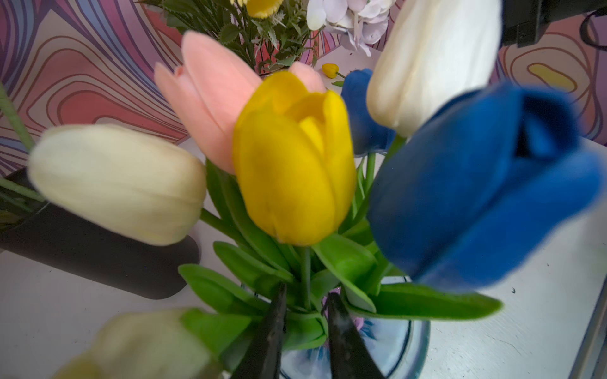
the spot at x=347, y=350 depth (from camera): 63 mm
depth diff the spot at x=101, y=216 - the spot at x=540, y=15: -130 mm
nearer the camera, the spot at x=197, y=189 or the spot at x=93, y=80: The spot at x=197, y=189
